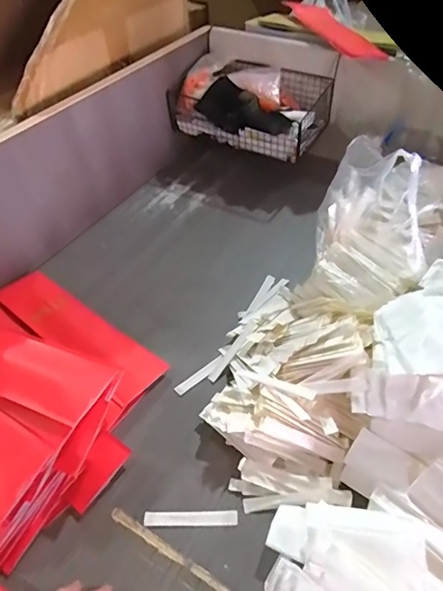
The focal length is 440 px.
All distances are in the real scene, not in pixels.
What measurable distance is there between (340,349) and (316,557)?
18.9cm

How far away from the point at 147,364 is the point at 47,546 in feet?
0.693

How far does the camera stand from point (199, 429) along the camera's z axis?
19.60 inches

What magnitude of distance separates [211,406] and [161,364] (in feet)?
0.319

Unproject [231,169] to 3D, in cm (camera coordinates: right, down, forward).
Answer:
(1.8, -24.1, 83.4)

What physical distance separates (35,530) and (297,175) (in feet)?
2.132

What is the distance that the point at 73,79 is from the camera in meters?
0.697

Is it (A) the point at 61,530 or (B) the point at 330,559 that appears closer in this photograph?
(B) the point at 330,559

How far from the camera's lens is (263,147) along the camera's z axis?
0.774 metres

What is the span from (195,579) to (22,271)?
1.604ft

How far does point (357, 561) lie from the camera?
1.193 feet

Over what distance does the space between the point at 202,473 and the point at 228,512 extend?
0.154ft

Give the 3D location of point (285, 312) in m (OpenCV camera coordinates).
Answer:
(0.085, 0.022, 0.584)

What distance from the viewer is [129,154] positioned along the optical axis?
752mm

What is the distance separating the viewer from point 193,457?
475mm

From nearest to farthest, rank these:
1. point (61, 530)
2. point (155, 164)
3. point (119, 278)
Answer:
point (61, 530)
point (119, 278)
point (155, 164)

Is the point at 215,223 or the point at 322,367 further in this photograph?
the point at 215,223

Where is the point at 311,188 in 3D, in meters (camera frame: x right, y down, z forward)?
(0.158, -0.188, 0.764)

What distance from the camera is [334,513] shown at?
41.0 centimetres

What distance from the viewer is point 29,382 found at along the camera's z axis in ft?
1.479

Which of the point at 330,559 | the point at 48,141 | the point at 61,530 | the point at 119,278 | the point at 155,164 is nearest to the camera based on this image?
the point at 330,559

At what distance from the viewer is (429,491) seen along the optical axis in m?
0.405
